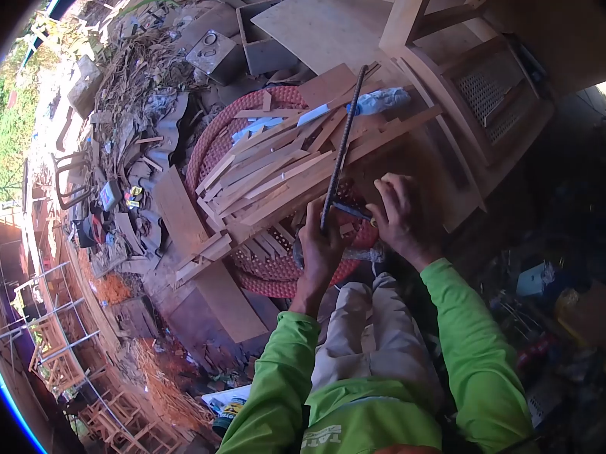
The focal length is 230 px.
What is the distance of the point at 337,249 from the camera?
40.1 cm

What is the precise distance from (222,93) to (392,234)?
52.82 inches

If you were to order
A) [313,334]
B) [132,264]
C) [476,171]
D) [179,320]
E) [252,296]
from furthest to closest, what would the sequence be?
[132,264] → [179,320] → [252,296] → [476,171] → [313,334]

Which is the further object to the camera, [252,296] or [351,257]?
[252,296]

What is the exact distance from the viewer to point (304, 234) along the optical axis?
39.9 cm

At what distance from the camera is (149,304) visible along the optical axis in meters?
1.636

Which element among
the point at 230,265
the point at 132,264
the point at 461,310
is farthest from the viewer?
the point at 132,264

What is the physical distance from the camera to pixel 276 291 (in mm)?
654

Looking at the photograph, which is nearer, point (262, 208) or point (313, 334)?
point (313, 334)

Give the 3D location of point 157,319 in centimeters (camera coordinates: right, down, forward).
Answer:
(-131.7, 82.0, 167.3)

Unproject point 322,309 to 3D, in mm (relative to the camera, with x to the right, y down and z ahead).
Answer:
(104, 463, 1244)

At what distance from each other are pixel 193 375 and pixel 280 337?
6.190 ft

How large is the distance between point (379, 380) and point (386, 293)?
1.763ft

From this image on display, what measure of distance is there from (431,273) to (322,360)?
424 millimetres

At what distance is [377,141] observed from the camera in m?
0.422

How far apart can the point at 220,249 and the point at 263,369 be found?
297 mm

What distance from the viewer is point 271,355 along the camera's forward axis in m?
0.363

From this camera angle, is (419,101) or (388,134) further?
(419,101)

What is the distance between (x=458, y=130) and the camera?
49.3 cm

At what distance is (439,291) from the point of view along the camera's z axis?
1.105ft

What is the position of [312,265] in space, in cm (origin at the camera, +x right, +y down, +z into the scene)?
(1.6, 6.7, 40.3)

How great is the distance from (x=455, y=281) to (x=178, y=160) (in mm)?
1433

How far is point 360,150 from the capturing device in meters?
0.426
